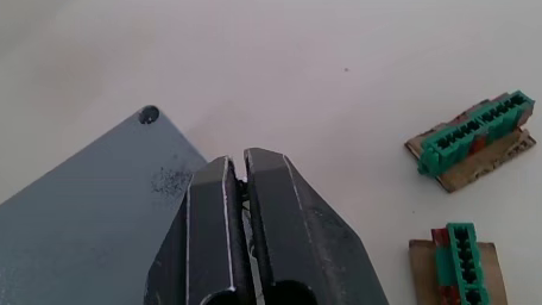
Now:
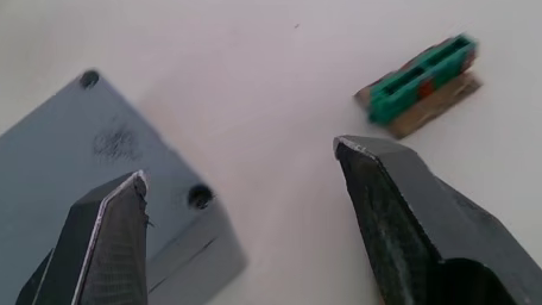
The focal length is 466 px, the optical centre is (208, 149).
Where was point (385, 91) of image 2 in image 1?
[438, 143]
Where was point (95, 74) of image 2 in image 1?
[155, 111]
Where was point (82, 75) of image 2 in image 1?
[141, 111]
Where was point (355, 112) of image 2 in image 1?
[406, 162]
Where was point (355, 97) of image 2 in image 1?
[406, 146]
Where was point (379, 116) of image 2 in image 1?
[430, 168]
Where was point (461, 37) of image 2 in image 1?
[517, 94]
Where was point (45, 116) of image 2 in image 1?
[103, 148]
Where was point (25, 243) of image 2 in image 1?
[81, 278]
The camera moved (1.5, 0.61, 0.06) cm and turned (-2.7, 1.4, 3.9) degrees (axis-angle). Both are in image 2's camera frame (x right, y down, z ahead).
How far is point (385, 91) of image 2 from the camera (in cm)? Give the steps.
Match in image 1: (438, 143)
Lens distortion: small
Corrected for the turn = (438, 143) rotated by (2.7, -1.4, -3.9) degrees = (423, 106)
Disparity in x = 423 - 385 = 38 px
Pixels from centre = 423 - 208 = 215 px
Depth = (focal length × move right - pixels from centre × move ahead) / disparity = (466 × 1.5 - 215 × 0.06) / 38 = (699 - 12.9) / 38 = 686.1 / 38 = 18.1 cm
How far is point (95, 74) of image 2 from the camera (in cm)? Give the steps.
Match in image 1: (155, 111)
Lens distortion: small
Corrected for the turn = (155, 111) rotated by (2.7, -1.4, -3.9) degrees = (140, 93)
Disparity in x = 140 - 95 = 45 px
Pixels from centre = 140 - 208 = -68 px
Depth = (focal length × move right - pixels from centre × move ahead) / disparity = (466 × 1.5 - (-68) × 0.06) / 45 = (699 - (-4.08)) / 45 = 703.08 / 45 = 15.6 cm
